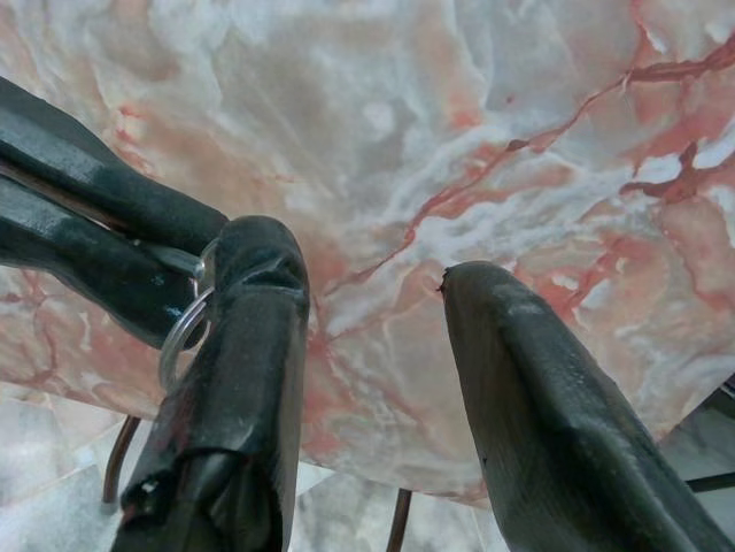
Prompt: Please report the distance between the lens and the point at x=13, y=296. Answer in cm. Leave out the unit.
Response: 56.0

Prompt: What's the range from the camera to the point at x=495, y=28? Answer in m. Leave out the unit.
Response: 0.299

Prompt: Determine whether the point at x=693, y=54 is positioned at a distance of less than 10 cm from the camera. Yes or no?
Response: no

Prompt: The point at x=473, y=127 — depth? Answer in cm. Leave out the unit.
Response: 33.9

